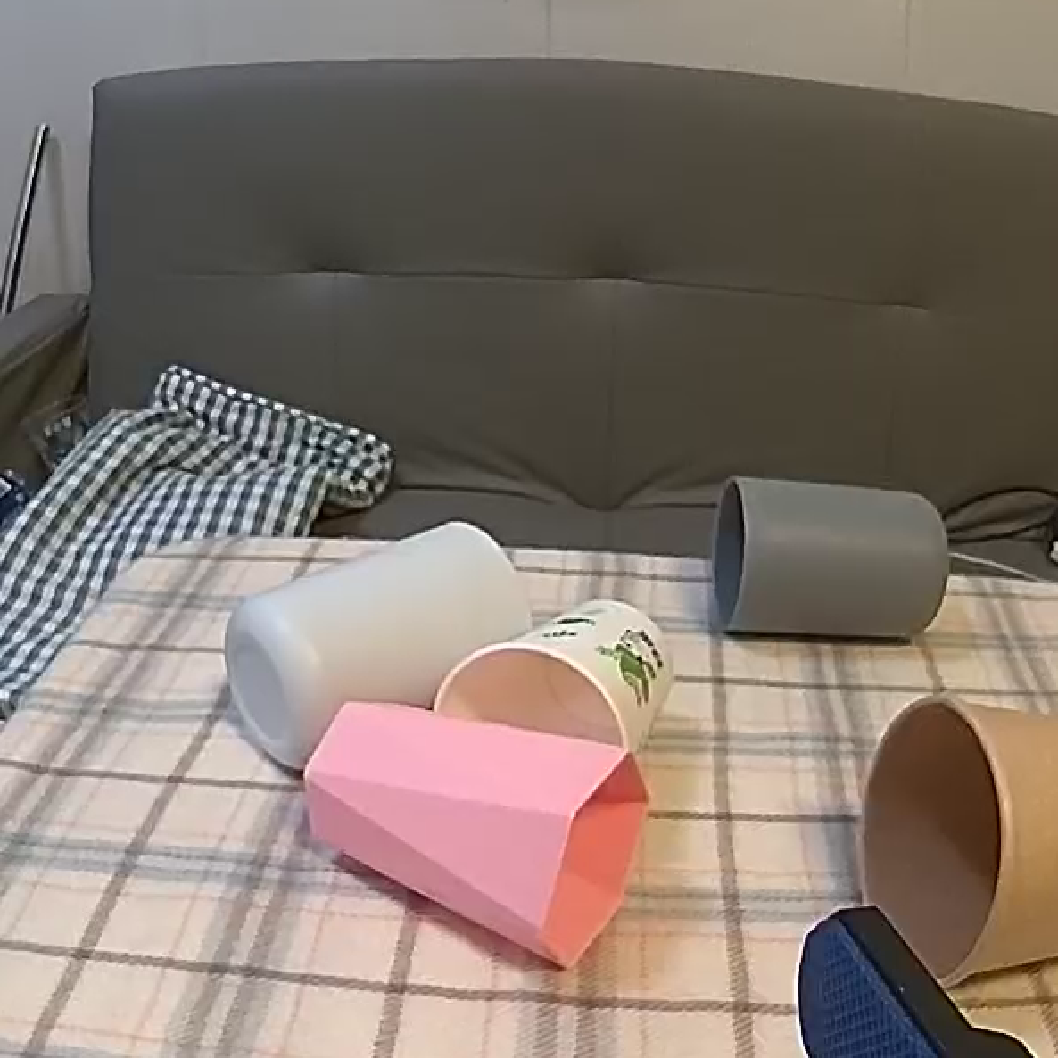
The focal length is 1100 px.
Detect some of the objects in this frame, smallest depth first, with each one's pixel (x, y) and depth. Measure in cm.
white plastic cup: [600, 669]; 35.5 cm
white plastic cup: [389, 623]; 39.7 cm
gray cup: [807, 559]; 46.0 cm

